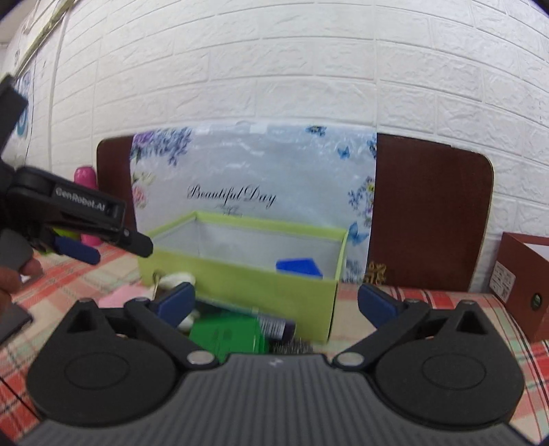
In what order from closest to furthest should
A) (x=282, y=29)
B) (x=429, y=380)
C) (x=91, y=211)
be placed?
(x=429, y=380) → (x=91, y=211) → (x=282, y=29)

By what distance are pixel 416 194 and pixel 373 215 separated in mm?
75

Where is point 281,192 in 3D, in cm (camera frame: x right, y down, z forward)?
(1.0, -4.9, 39.9)

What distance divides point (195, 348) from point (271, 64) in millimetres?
430

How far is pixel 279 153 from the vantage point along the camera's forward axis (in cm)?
38.4

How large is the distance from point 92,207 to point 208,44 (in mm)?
421

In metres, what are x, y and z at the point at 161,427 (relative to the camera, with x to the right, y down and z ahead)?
(-0.021, 0.037, 0.032)

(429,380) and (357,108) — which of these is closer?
(429,380)

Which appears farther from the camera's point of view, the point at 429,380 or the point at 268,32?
the point at 268,32

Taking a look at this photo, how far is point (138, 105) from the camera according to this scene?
1.513 ft

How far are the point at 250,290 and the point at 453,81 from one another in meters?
0.43

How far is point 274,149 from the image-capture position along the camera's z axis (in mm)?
385

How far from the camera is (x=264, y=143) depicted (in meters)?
0.39

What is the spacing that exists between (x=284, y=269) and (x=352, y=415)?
28.5 centimetres

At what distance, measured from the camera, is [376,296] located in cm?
10.5

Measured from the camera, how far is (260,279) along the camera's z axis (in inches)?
10.18

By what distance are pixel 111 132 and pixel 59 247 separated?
461 mm

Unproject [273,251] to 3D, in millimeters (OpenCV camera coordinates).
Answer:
(-3, 46, 414)

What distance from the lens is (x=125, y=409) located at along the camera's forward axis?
0.110ft

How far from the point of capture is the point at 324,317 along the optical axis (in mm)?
250

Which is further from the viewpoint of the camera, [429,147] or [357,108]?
[357,108]

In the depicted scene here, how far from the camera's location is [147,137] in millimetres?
452

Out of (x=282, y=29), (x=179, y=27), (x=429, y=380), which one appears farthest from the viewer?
(x=179, y=27)
